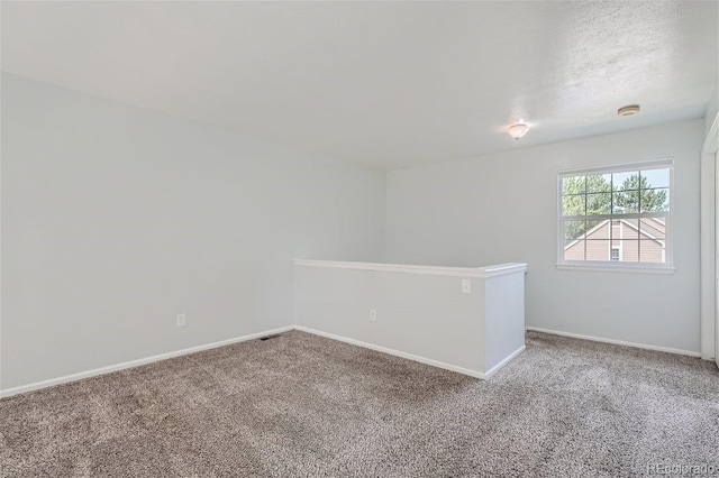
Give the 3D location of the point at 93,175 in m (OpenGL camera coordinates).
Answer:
(-2.26, 0.54, -2.96)

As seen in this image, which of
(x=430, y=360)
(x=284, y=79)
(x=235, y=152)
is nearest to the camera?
(x=284, y=79)

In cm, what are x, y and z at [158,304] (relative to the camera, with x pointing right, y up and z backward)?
(-192, -63, -333)

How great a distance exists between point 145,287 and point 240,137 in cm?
189

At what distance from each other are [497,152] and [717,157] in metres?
2.10

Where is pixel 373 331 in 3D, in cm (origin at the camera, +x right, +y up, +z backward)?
(15, -98, -368)

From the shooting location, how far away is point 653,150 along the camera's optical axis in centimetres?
366

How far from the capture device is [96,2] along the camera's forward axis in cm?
180

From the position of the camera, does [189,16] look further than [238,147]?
No

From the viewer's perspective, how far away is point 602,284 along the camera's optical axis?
13.0 feet

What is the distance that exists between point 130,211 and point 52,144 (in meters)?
0.74

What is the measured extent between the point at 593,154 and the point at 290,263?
3.83 meters

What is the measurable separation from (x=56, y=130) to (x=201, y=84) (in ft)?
4.05

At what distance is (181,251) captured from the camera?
3.48 m

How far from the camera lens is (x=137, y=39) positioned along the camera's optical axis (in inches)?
83.2

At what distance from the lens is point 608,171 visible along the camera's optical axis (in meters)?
4.01

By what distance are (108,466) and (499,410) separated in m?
2.31

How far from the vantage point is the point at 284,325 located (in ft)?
14.4

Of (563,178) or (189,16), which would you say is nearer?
(189,16)

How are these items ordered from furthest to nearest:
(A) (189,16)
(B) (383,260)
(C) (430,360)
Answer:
(B) (383,260)
(C) (430,360)
(A) (189,16)

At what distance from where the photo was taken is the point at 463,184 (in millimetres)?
5051

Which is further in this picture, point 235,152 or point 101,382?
point 235,152

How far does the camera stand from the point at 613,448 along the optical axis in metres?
1.93
